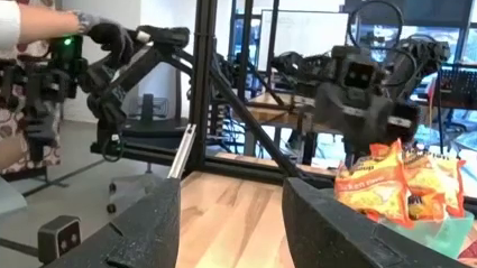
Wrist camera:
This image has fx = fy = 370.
- Which way to the packet at (370, 184) from the tool tip, left or right?
- Right.
- Give the along-axis distance from the fingertip plane to the packet at (370, 184).
- 0.343 metres.
